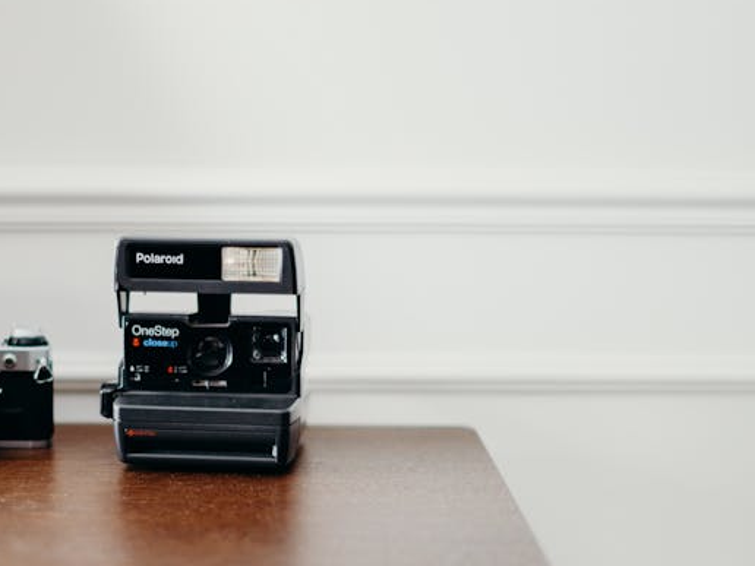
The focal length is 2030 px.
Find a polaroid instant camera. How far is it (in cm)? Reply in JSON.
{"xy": [208, 353], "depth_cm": 128.1}
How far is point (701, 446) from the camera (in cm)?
147.0
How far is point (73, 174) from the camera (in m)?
1.45
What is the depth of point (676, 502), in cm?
147.6
